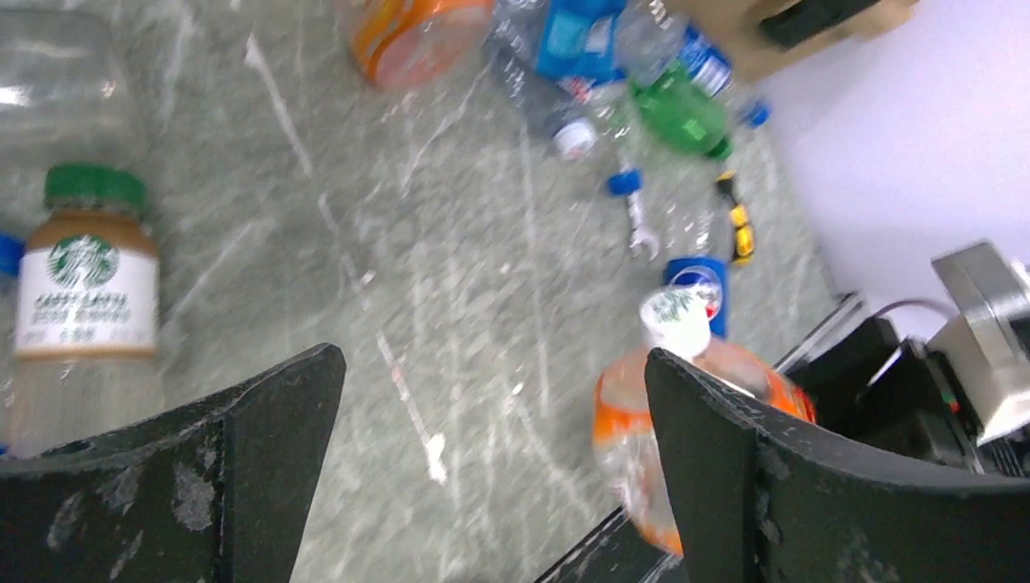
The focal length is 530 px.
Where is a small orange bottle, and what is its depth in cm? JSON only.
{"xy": [413, 35], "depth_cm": 32.2}
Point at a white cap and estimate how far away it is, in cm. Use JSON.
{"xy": [577, 136], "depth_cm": 42.6}
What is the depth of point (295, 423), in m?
0.117
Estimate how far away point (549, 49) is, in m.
0.414
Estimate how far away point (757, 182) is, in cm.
64.7
